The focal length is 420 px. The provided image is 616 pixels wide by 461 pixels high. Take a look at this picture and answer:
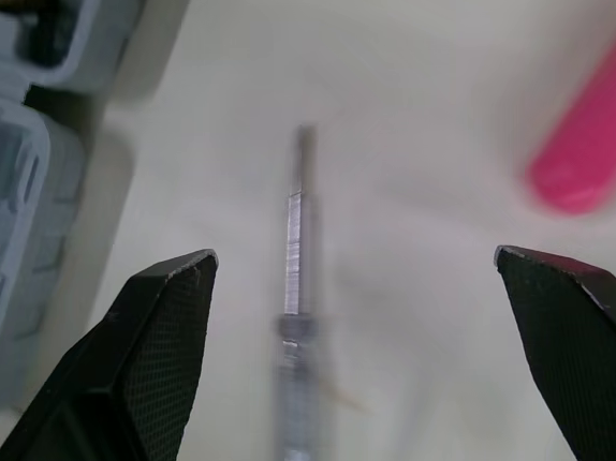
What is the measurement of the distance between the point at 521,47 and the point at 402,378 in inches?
4.15

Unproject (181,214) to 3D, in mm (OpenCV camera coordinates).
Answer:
(-44, -5, 147)

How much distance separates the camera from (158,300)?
0.225ft

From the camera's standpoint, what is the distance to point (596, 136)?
10.0 cm

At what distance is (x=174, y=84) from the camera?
147 millimetres

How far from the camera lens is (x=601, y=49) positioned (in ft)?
0.37

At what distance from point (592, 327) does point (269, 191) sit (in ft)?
0.33

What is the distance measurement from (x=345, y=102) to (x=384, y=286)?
0.198 ft

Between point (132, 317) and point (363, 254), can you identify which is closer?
point (132, 317)

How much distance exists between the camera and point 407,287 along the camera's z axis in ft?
0.42

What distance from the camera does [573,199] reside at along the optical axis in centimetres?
10.6

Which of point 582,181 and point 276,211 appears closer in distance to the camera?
point 582,181

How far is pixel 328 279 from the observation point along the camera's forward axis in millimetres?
136

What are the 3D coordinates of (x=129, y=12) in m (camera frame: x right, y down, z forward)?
(-0.062, -0.076, 0.145)

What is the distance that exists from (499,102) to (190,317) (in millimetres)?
104

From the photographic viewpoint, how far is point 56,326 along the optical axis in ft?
0.52

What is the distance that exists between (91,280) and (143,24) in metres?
0.09

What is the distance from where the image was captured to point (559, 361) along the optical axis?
0.243 feet

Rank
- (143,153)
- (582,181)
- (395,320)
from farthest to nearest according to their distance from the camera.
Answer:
(143,153) → (395,320) → (582,181)

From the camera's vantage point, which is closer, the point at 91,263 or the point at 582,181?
the point at 582,181

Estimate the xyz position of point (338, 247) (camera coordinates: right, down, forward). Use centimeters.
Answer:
(1.0, 0.5, 13.5)

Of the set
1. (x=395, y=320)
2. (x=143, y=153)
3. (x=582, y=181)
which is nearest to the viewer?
(x=582, y=181)

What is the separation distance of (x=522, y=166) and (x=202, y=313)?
0.316 feet
